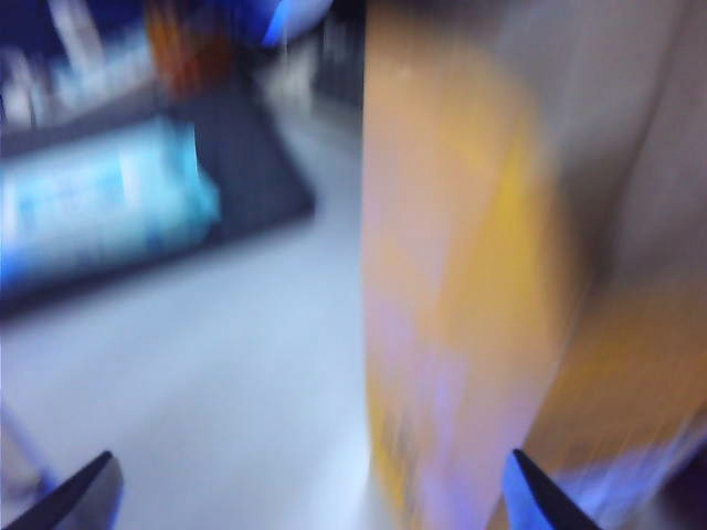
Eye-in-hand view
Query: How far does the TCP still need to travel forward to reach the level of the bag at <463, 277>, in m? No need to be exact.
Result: Counting only the direction the gripper points, the bag at <463, 277> is ahead of the jaw tips by 0.05 meters.
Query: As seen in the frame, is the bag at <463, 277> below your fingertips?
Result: No.
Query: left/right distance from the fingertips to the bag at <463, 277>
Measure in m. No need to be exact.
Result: The lateral shift required before the jaws line up with the bag at <463, 277> is 0.03 meters to the right.
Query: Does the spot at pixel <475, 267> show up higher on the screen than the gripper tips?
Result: Yes.
